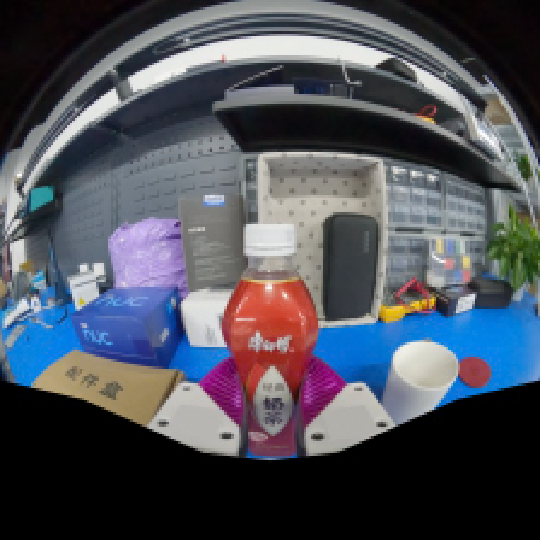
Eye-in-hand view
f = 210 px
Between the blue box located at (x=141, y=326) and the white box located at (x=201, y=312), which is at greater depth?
white box
